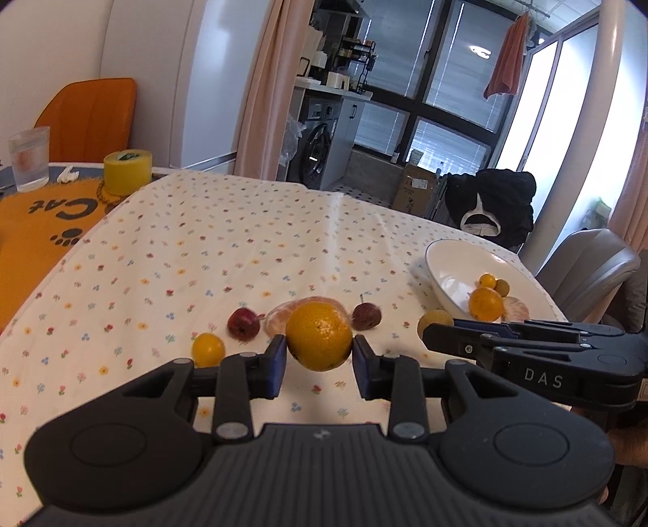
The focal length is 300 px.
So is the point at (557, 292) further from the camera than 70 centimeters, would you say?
yes
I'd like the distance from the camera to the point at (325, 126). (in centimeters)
179.9
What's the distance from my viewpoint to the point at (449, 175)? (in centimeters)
123.5
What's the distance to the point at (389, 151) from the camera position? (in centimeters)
265.8
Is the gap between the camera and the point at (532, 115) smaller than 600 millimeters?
no
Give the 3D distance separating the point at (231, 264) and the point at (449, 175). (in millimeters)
1231
